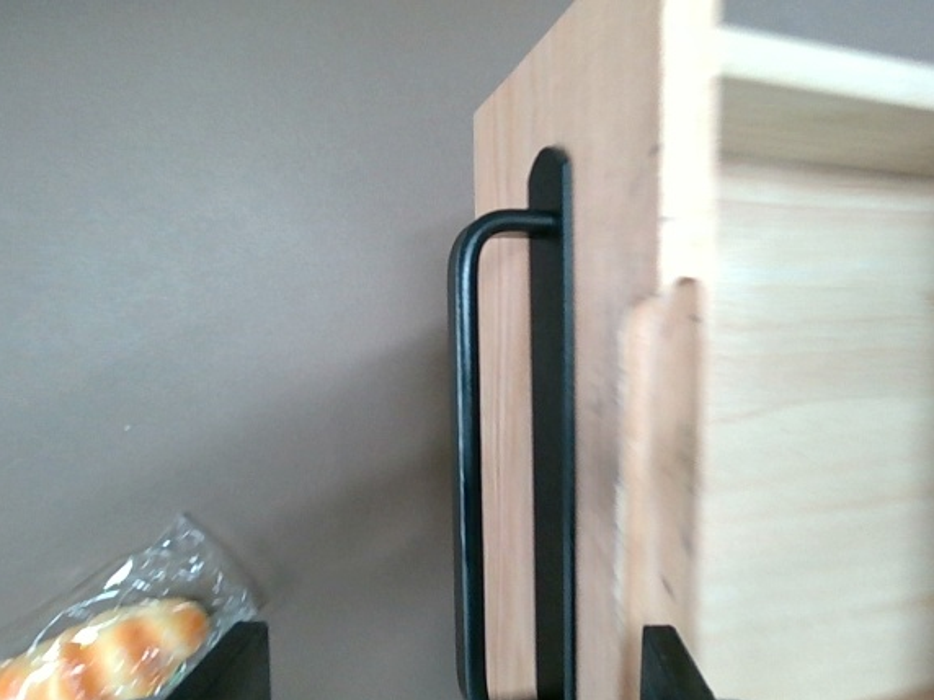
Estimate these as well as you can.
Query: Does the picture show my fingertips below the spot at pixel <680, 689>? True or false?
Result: False.
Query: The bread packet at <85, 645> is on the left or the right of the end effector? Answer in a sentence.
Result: Measured against the claw, the bread packet at <85, 645> lies left.
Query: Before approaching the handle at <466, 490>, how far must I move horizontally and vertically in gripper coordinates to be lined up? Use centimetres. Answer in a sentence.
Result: Aligning the claw with the handle at <466, 490> in the gripper frame takes 0.3 cm right and 2.2 cm up.
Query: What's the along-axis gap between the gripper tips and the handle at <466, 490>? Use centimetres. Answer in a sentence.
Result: The axial distance from the jaws to the handle at <466, 490> is 2.5 cm.
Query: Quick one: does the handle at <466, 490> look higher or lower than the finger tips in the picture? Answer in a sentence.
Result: The handle at <466, 490> is higher in the picture.
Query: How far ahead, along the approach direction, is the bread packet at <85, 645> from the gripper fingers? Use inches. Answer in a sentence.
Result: The approach depth from the fingertips to the bread packet at <85, 645> is about 7.4 in.
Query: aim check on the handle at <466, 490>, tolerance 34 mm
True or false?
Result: true
